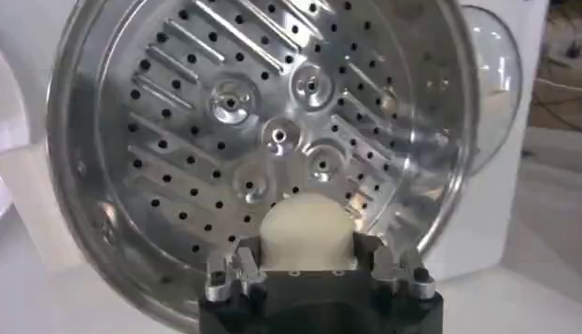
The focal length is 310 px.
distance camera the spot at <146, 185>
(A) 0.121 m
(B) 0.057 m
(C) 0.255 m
C
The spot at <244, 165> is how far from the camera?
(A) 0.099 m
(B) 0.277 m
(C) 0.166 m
B
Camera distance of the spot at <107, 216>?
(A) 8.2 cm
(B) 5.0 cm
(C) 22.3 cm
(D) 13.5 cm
C
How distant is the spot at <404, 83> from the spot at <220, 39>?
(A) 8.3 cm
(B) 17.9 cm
B
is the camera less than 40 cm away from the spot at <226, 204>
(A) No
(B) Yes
B
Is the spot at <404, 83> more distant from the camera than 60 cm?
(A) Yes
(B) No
B
